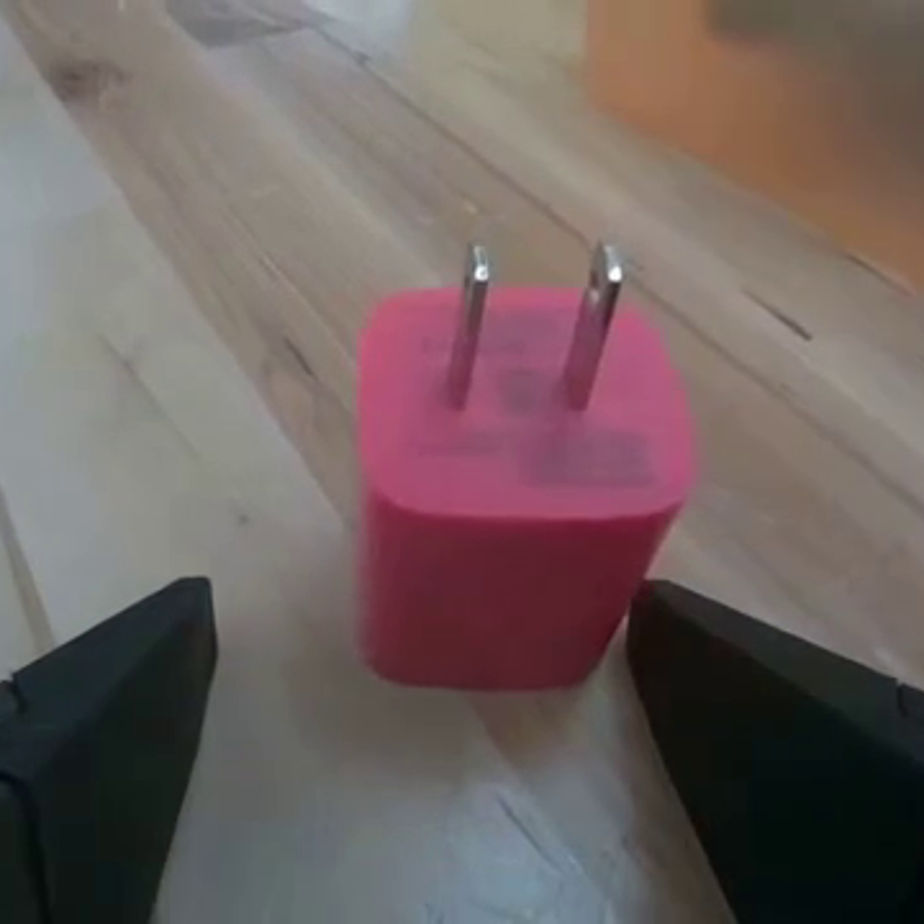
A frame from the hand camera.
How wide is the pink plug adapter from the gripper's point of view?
1.2 inches
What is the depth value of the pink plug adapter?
3.1 inches
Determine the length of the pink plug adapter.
1.9 inches
